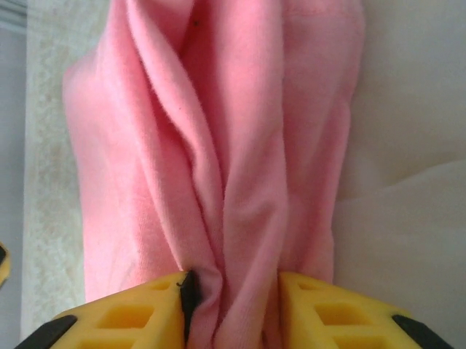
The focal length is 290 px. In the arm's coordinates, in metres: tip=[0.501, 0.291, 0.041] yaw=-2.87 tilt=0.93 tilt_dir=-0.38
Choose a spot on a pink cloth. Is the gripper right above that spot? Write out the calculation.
Pink cloth: pixel (207, 105)
Going straight down, the gripper lands at: (235, 285)
Offset right in the image: about -0.012 m
Offset up in the image: about 0.061 m
Image right, in the arm's axes = (cos(yaw), sin(yaw)) = (cos(-2.87), sin(-2.87)) = (-0.963, -0.268)
Image up, in the arm's axes = (-sin(yaw), cos(yaw)) = (0.268, -0.963)
Move = offset right * image right + offset up * image up = -0.012 * (-0.963, -0.268) + 0.061 * (0.268, -0.963) = (0.028, -0.056) m
Target = tip + move = (0.501, 0.291) + (0.028, -0.056) = (0.529, 0.235) m
Distance to move = sqrt(0.028^2 + (-0.056)^2) = 0.063 m
Lined up (within 0.02 m)? 0.063 >= 0.02, so no
